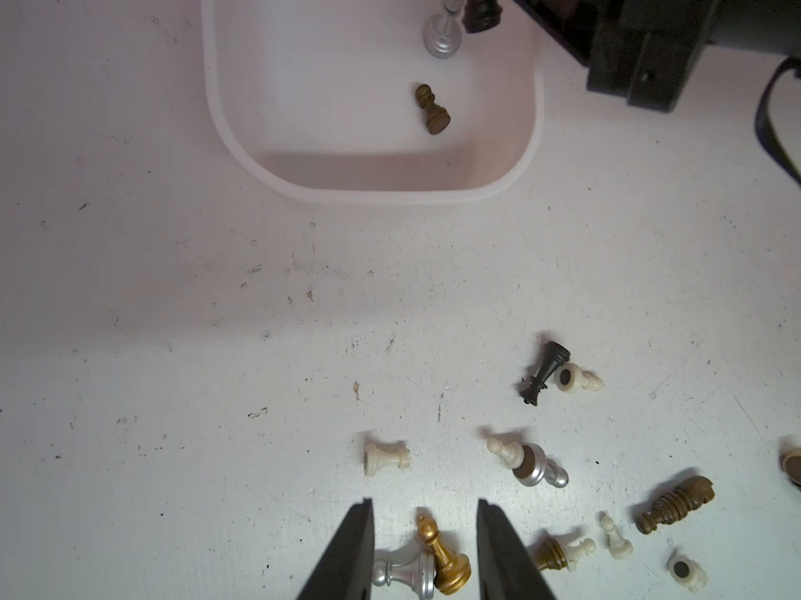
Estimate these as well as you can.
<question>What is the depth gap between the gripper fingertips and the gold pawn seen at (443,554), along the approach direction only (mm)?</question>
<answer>77 mm along the approach axis.</answer>
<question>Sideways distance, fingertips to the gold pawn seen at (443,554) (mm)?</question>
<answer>That's 13 mm to the right.</answer>
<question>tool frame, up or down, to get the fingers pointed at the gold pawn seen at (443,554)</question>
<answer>For pointing at the gold pawn seen at (443,554), the required vertical shift in the gripper frame is down.</answer>
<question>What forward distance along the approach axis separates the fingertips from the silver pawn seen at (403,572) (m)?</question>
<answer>About 0.071 m.</answer>
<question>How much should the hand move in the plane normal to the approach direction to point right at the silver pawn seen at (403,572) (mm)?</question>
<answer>Go 11 mm to the left and 142 mm down.</answer>
